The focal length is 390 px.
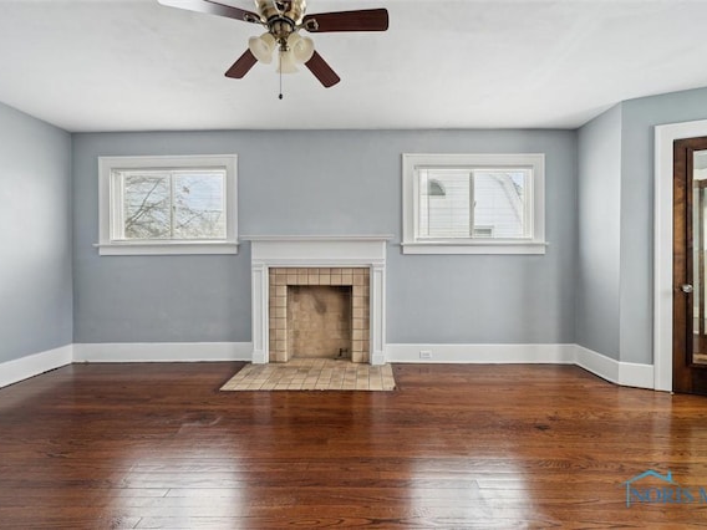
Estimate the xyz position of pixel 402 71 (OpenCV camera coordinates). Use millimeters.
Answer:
(375, -1471, 2983)

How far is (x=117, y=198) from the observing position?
178 inches

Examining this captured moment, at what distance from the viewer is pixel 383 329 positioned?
13.9ft

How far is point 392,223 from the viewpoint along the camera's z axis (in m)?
4.35

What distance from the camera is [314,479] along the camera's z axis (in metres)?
2.03

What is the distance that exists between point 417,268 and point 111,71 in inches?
127

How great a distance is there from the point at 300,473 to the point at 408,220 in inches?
113

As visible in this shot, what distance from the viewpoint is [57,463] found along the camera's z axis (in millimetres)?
2244

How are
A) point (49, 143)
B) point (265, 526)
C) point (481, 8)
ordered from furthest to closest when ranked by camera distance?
point (49, 143) > point (481, 8) > point (265, 526)

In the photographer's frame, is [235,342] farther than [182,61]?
Yes

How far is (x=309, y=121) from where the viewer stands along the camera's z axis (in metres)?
4.08

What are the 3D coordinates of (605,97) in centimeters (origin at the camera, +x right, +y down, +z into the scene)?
(222, -147, 343)

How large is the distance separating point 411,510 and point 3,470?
2.21 metres

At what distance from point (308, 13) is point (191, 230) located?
9.60 feet

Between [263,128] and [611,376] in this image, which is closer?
[611,376]

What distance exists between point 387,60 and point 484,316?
2798 millimetres

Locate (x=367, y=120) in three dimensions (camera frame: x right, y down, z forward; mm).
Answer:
(148, -1484, 4022)

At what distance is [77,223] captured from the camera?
4.47m

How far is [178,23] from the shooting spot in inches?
94.4

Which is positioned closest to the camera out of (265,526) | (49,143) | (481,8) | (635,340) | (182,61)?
(265,526)

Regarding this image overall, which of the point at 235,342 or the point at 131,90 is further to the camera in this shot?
the point at 235,342

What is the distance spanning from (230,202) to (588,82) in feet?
11.7

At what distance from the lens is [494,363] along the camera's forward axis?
424 cm
